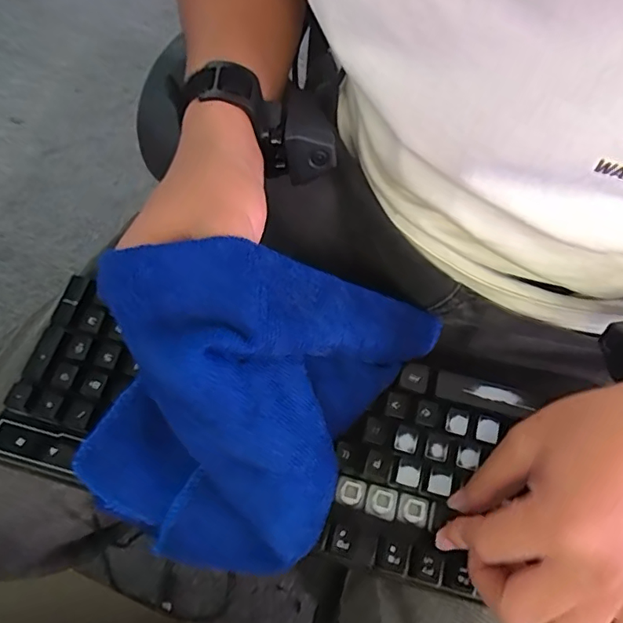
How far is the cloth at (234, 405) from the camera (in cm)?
27.7
